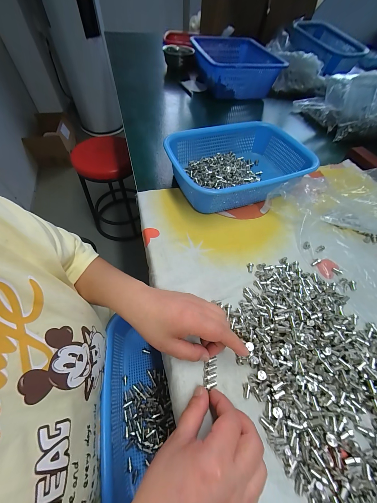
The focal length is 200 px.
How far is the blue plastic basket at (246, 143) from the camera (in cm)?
43.1
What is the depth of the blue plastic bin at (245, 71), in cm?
73.2
